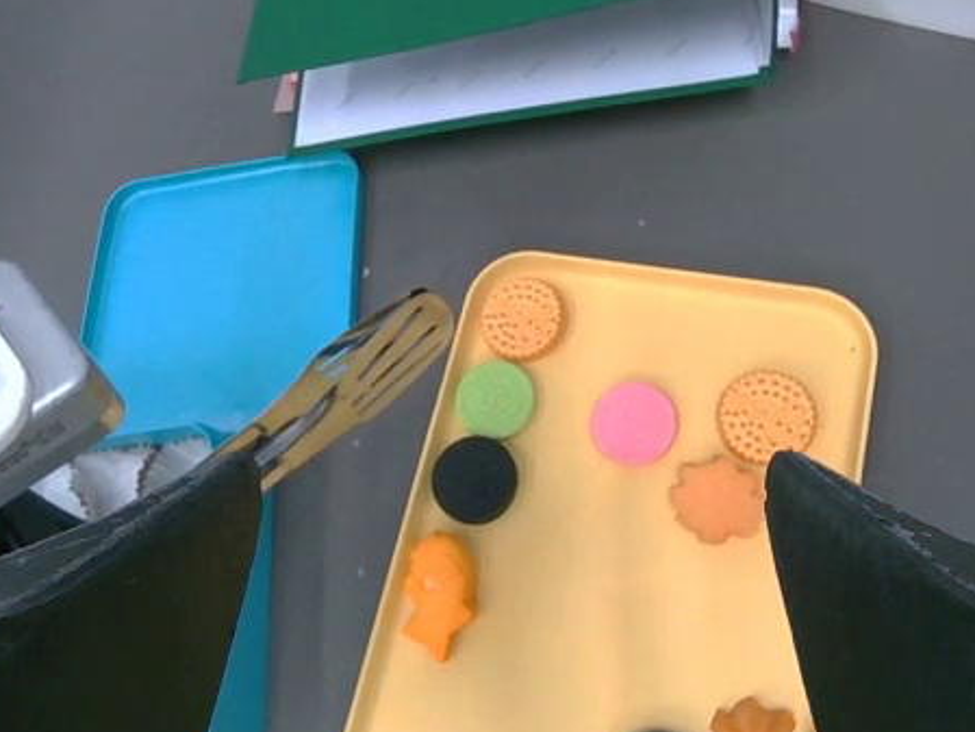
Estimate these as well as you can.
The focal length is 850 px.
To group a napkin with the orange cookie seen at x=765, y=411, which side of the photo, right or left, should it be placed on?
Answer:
right
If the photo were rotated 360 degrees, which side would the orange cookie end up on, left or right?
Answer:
right
